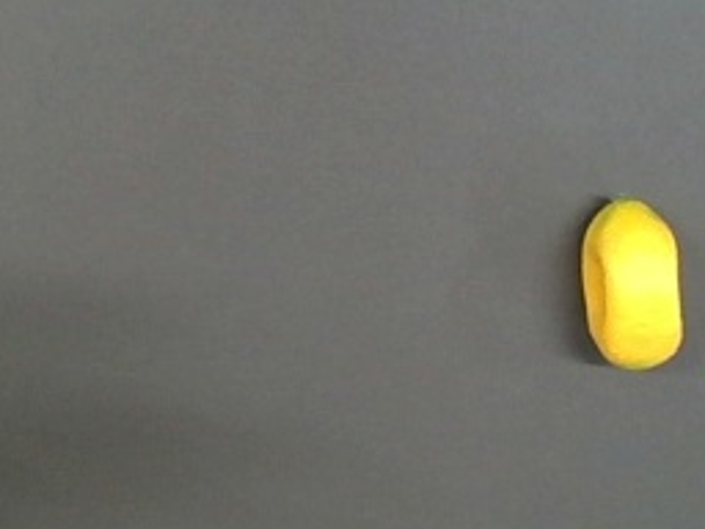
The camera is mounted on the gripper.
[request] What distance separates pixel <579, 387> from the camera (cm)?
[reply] 57.3 centimeters
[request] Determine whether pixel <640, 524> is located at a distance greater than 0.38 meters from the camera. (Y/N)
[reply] Y
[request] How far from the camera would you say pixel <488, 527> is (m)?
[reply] 0.589 meters
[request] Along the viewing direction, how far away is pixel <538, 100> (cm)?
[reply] 54.1 centimeters
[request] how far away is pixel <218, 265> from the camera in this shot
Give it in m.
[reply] 0.556 meters
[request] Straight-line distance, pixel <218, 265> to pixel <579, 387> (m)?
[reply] 0.202 meters
